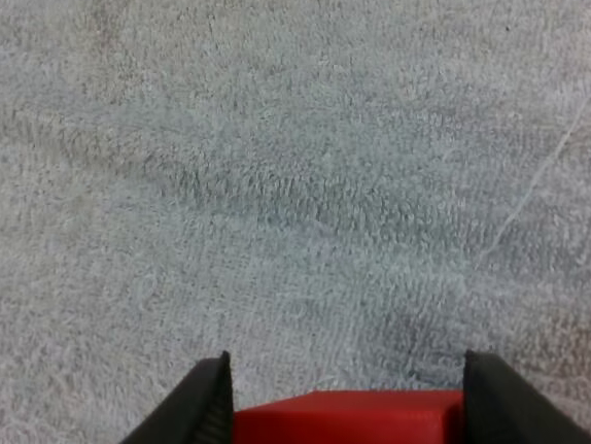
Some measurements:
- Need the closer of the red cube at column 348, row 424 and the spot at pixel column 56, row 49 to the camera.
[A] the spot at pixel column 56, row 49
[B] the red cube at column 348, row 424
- B
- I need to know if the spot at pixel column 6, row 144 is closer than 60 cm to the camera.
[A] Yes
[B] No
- A
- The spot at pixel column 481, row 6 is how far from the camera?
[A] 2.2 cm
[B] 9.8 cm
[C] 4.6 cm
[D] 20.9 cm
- D
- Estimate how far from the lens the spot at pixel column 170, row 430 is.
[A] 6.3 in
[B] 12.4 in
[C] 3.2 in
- C
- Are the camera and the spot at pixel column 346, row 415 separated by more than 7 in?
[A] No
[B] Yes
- A
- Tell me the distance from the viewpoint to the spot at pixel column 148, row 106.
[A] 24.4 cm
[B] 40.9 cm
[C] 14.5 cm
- A
